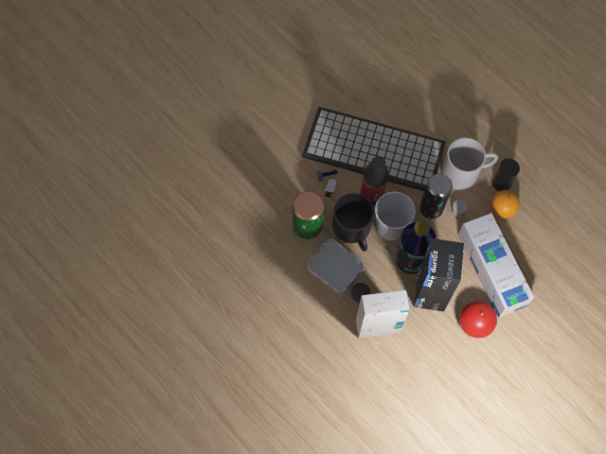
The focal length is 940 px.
**Which is the more distant of the bottle at <414, 246> and the spot at <219, 60>?**
Depth comparison of the bottle at <414, 246> and the spot at <219, 60>: the farther is the spot at <219, 60>.

**Could you estimate how far the spot at <448, 412> is from the camera?**
The range from the camera to the spot at <448, 412> is 1.93 meters.

**quick q: the spot at <145, 171> under 3 meters from the cam?**
yes

**What is the depth value of the spot at <268, 213>?**
The spot at <268, 213> sits 2.08 meters from the camera.

